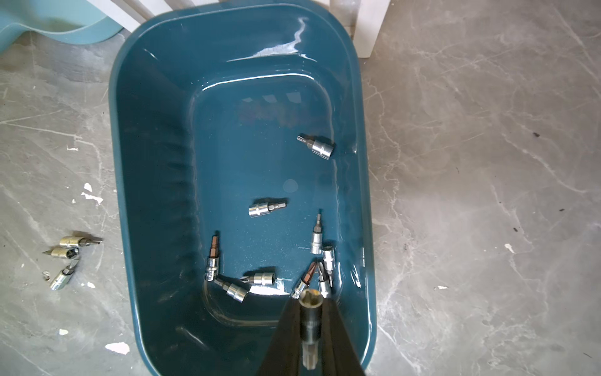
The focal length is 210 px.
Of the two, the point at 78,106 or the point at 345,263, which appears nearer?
the point at 345,263

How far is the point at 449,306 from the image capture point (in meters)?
0.198

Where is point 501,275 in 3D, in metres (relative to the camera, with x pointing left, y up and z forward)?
(-0.178, -0.074, 0.193)

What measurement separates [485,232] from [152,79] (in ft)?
0.995

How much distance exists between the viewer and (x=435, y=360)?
0.201 m

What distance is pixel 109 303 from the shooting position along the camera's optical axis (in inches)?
8.70

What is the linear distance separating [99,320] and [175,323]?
0.415ft

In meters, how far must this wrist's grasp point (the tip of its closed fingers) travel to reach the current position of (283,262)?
0.111

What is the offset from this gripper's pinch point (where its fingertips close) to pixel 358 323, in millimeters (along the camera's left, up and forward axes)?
(-35, -36, 51)

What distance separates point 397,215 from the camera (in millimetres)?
198

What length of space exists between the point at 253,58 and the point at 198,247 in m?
0.168

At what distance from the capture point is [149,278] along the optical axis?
0.513 feet

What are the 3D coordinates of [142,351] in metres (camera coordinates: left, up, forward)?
(0.115, -0.106, 0.147)

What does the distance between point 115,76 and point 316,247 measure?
189 mm

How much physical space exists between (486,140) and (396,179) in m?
0.085

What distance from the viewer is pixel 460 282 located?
196 millimetres

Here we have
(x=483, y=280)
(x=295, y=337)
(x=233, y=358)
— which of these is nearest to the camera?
(x=295, y=337)

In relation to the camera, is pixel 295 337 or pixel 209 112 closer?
pixel 295 337

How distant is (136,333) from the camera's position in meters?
0.146

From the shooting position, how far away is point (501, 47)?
185mm

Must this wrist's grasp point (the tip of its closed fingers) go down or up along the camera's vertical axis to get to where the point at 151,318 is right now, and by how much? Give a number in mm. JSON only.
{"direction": "down", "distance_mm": 37}

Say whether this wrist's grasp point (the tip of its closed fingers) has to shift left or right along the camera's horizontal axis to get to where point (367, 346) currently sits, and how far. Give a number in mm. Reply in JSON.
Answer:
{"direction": "right", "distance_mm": 38}

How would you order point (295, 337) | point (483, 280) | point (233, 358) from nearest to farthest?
point (295, 337) → point (233, 358) → point (483, 280)

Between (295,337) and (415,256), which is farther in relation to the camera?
(415,256)

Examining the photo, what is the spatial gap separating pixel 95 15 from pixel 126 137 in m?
0.159

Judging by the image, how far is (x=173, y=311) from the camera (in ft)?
0.565

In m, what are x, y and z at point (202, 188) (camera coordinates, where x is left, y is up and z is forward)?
(0.102, 0.000, 0.204)
